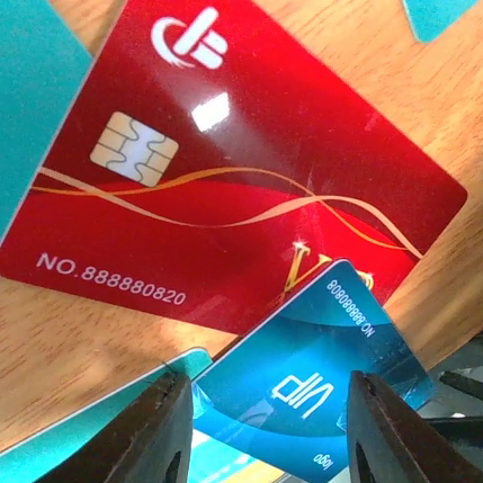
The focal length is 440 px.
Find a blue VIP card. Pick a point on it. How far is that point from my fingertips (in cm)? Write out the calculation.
Where the fingertips would meet: pixel (269, 396), depth ~ 9.5 cm
Blue VIP card: pixel (271, 400), depth ~ 11.3 cm
Ahead = object depth - fingertip depth = 11.3 - 9.5 = 1.8 cm
Right of the fingertips ~ 0.1 cm
Down from the fingertips ~ 0.7 cm
Total distance = sqrt(ahead**2 + right**2 + down**2) = sqrt(1.8**2 + 0.1**2 + 0.7**2) = 1.9 cm
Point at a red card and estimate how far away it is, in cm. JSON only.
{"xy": [216, 167], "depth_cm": 7.3}
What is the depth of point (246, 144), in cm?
7.4
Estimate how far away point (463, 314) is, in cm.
13.5
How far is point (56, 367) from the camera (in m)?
0.081
